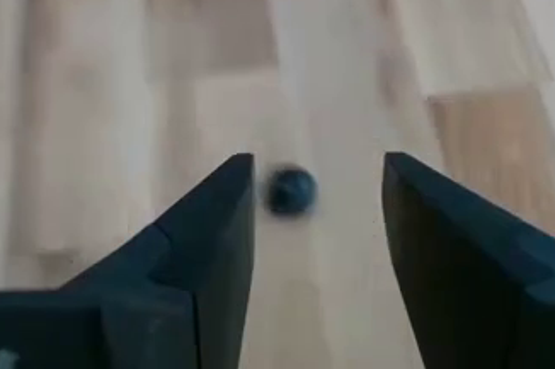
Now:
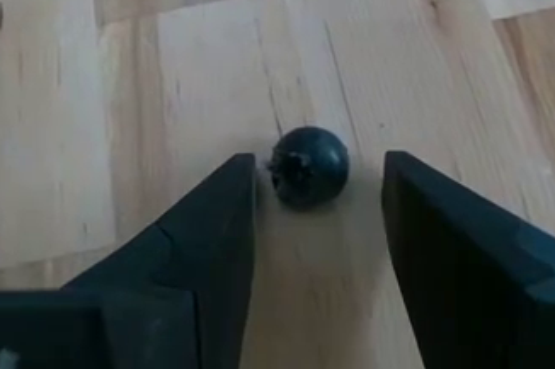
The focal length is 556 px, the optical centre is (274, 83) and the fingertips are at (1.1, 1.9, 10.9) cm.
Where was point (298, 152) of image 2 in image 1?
[285, 187]
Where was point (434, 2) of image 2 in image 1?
[387, 83]
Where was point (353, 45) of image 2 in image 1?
[327, 112]
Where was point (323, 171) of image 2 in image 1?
[301, 202]
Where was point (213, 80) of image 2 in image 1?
[228, 131]
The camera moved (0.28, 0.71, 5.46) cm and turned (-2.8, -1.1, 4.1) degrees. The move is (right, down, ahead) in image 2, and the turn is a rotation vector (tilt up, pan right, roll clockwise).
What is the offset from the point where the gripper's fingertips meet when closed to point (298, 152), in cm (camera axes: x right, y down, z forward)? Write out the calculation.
Same point in image 1: (285, 187)
Lens distortion: small
Without the rotation = (285, 187) rotated by (2.8, 1.1, -4.1) degrees = (302, 158)
Disparity in y = 158 − 152 = 6 px, too small to triangulate
Depth by eye ≈ 10.5 cm
Right of the camera = (x − centre x) × depth ÷ focal length = (298 − 274) × 10.5 ÷ 556 = 0.5 cm
Down from the camera = (y − centre y) × depth ÷ focal length = (152 − 83) × 10.5 ÷ 556 = 1.3 cm
From the fingertips = (right, down, depth) − fingertips = (0.5, 1.3, 10.5) − (1.1, 1.9, 10.9) = (-0.6, -0.6, -0.4) cm
Between the fingers? yes
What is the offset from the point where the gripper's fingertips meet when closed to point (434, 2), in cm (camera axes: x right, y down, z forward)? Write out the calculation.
Same point in image 1: (387, 83)
Lens distortion: small
Without the rotation = (387, 83) rotated by (2.8, 1.1, -4.1) degrees = (397, 47)
Disparity in y = 47 − 2 = 45 px
Pixels from centre = 47 − 83 = -36 px
Depth = (focal length × move down − pixels from centre × move ahead) ÷ disparity = (556 × 0.71 − (-36) × 5.46) ÷ 45 = (394.76 − (-196.56)) ÷ 45 = 591.32 ÷ 45 = 13.1 cm
Right of the camera = (x − centre x) × depth ÷ focal length = (434 − 274) × 13.1 ÷ 556 = 3.8 cm
Down from the camera = (y − centre y) × depth ÷ focal length = (2 − 83) × 13.1 ÷ 556 = -1.9 cm
From the fingertips = (right, down, depth) − fingertips = (3.8, -1.9, 13.1) − (1.1, 1.9, 10.9) = (2.7, -3.8, 2.2) cm
Between the fingers? no
